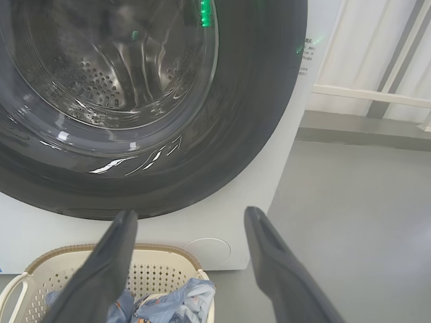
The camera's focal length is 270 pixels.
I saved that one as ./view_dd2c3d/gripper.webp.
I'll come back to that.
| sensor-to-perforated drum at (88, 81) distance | 379 millimetres |
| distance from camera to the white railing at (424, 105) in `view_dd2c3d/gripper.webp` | 1375 millimetres |
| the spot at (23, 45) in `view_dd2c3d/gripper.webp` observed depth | 328 millimetres |
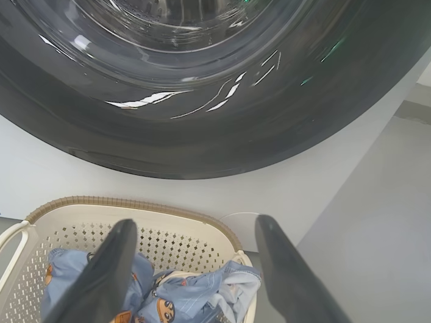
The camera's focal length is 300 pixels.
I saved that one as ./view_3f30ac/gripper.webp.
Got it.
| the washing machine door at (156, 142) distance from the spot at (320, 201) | 260 millimetres |
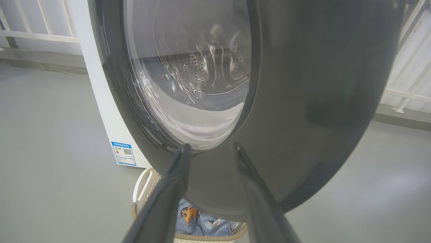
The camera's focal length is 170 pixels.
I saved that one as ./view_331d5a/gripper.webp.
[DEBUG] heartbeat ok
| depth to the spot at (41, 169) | 547 millimetres |
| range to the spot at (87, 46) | 363 millimetres |
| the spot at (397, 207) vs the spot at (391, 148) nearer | The spot at (397, 207) |
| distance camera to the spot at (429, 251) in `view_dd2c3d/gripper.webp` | 785 millimetres |
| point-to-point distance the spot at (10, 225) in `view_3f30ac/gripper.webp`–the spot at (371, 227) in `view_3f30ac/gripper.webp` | 720 millimetres |
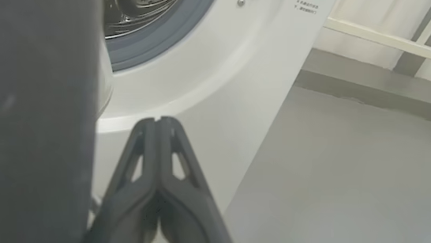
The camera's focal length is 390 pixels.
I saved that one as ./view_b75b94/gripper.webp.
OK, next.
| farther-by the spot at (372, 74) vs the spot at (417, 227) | 570 millimetres |
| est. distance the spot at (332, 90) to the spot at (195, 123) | 1043 millimetres |
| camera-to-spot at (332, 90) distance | 1435 millimetres |
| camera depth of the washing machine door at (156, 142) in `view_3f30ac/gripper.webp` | 325 millimetres |
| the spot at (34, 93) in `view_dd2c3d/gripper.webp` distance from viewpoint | 353 millimetres |
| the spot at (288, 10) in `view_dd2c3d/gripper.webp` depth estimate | 284 millimetres |
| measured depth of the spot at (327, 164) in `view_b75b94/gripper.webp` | 1050 millimetres |
